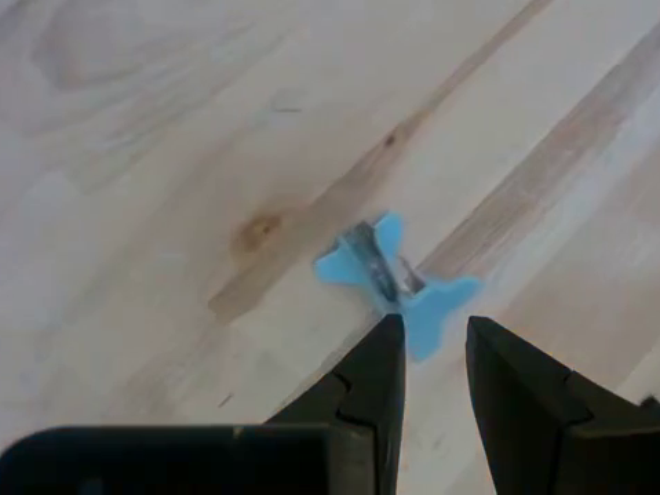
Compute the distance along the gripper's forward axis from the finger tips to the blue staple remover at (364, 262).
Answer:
6.2 cm
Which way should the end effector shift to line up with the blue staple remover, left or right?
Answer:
left
